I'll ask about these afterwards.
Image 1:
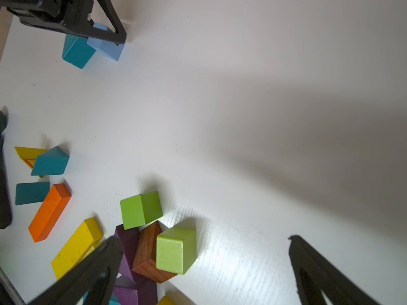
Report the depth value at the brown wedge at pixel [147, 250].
about 0.178 m
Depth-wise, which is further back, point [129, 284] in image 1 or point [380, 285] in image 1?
point [129, 284] in image 1
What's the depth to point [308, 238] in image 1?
about 0.153 m
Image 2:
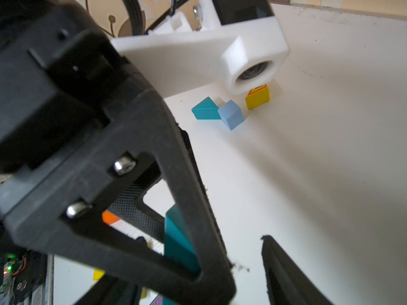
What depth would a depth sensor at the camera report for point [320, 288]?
about 0.172 m
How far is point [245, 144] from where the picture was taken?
about 0.273 m
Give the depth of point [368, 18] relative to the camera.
about 0.303 m
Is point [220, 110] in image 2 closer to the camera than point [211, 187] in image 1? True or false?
false
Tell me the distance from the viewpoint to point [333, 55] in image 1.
about 0.158 m
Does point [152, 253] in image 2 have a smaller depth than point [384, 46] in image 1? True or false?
true
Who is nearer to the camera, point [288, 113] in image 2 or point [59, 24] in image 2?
point [59, 24] in image 2
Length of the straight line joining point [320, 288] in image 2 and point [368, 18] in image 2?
about 0.406 m
